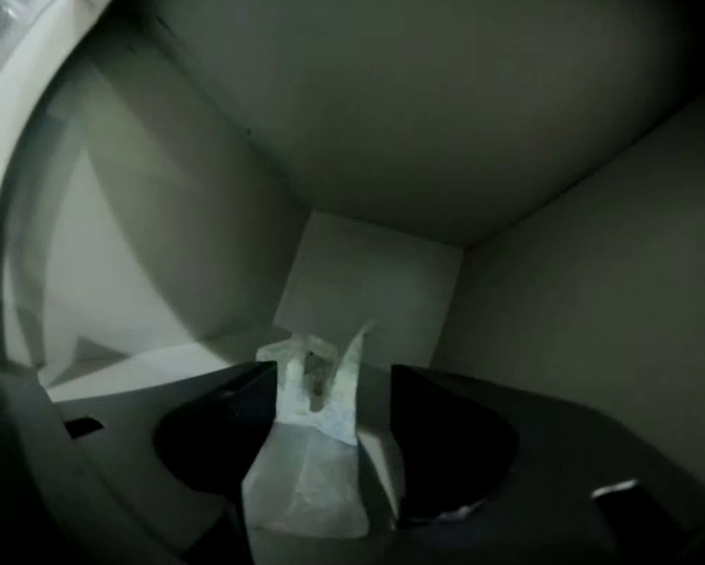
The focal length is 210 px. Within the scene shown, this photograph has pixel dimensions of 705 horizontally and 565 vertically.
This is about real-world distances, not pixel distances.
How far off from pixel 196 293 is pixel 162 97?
0.182m

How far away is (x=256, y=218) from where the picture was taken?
24.9 cm

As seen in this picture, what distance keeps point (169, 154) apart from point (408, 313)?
370 mm

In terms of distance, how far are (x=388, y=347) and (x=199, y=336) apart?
0.285m

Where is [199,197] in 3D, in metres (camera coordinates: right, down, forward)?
(-0.137, -0.075, 0.156)

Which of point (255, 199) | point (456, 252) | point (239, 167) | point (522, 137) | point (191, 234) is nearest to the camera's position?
point (522, 137)

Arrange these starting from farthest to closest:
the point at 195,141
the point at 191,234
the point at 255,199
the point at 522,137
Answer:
the point at 255,199 > the point at 191,234 > the point at 195,141 > the point at 522,137

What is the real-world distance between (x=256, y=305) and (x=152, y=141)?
0.862 ft

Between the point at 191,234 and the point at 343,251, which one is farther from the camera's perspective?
the point at 343,251

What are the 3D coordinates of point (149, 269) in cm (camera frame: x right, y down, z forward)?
(-16.4, -0.7, 13.2)

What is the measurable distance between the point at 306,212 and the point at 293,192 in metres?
0.070

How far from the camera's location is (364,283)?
0.371 meters

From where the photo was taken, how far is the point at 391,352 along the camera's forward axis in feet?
1.190

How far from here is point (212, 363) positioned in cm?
19.0

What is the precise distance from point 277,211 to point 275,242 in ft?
0.165

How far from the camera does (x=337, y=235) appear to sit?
1.233ft

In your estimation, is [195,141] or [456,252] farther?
[456,252]

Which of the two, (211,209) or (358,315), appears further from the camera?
(358,315)

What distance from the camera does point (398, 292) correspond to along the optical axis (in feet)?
1.187

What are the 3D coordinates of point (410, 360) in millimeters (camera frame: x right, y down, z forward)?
(99, 135, 358)

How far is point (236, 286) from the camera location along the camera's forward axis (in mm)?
258

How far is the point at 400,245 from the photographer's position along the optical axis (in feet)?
1.179

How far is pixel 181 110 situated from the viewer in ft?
0.331
